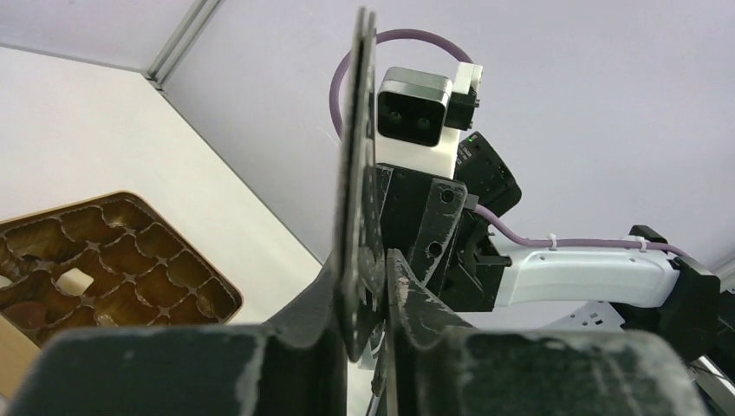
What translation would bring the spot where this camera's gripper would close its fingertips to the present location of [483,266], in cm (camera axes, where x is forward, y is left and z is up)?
(18.2, -9.9, -3.2)

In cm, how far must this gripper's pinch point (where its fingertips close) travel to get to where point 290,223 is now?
67.9

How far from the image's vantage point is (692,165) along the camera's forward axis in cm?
64.3

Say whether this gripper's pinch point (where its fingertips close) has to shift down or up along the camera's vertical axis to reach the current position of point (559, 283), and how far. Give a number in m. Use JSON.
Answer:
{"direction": "down", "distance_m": 0.053}

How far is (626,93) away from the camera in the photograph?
25.09 inches

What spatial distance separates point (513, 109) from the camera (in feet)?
2.22

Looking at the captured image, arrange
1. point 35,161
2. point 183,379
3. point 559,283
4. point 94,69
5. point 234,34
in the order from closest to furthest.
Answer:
point 183,379
point 559,283
point 35,161
point 94,69
point 234,34

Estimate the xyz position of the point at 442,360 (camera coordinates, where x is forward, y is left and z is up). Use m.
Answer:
(0.041, -0.008, -0.017)

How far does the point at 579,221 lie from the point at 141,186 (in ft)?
2.39

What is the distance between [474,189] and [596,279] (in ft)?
0.53

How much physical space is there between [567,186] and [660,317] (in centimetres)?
35.4

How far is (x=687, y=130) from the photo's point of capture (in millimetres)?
633

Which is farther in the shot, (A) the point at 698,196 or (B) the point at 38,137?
(A) the point at 698,196

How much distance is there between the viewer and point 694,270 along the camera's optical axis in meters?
0.35

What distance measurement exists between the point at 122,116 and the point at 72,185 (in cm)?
20.1

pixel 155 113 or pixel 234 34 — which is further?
pixel 234 34

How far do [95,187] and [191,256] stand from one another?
0.16 metres

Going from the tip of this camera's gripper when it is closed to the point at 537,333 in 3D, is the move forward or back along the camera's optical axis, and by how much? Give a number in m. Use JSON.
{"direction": "back", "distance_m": 0.116}

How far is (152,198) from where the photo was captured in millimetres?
504

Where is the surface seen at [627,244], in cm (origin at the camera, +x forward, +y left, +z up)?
(38.1, -26.1, -3.6)

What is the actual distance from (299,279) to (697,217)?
708mm

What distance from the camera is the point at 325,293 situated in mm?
97

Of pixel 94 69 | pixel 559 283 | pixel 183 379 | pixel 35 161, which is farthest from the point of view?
pixel 94 69

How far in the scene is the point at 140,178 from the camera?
514mm

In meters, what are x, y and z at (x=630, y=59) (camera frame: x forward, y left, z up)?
(0.625, -0.434, 0.253)

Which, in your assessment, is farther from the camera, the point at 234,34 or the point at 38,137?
the point at 234,34

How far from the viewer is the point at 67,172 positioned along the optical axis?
43.2cm
